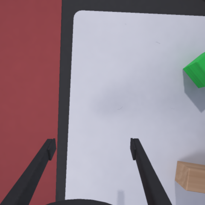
What distance separates point [53, 66] from the camera, in cm? Format: JSON
=> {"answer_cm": 100.0}
Could you estimate how far the block @ [204, 179] is from the camera, in cm? Format: JSON
=> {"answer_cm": 20.0}
Camera-to-point [12, 156] range, in cm? Format: JSON
=> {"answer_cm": 96.9}
What's the camera depth reading for point [203, 71], in cm? Format: JSON
=> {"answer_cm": 20.3}
Give me the depth of point [68, 50]. Measure in cm. Format: JSON
=> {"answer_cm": 23.8}
